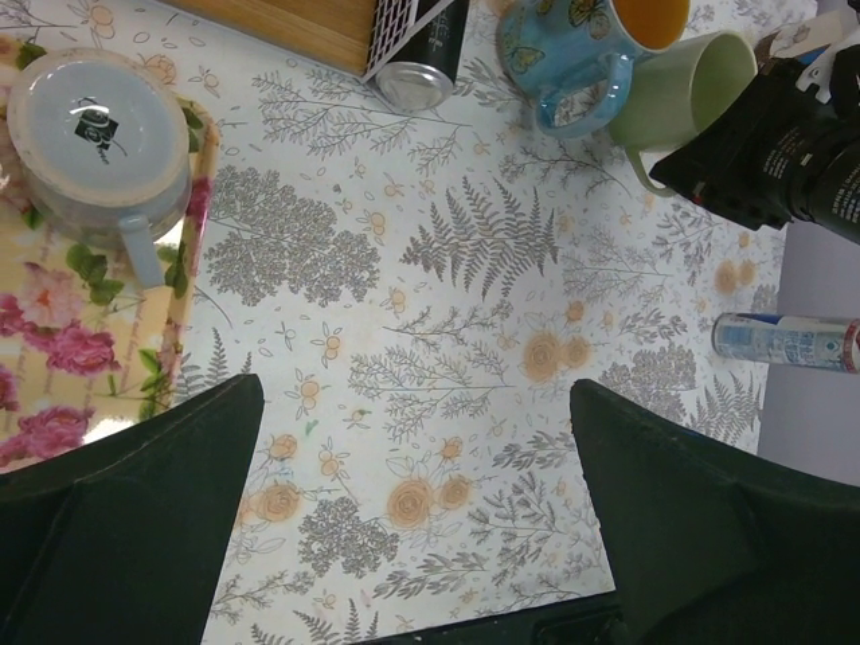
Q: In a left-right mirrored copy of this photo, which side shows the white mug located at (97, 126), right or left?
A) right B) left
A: A
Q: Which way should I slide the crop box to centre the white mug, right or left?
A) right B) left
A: B
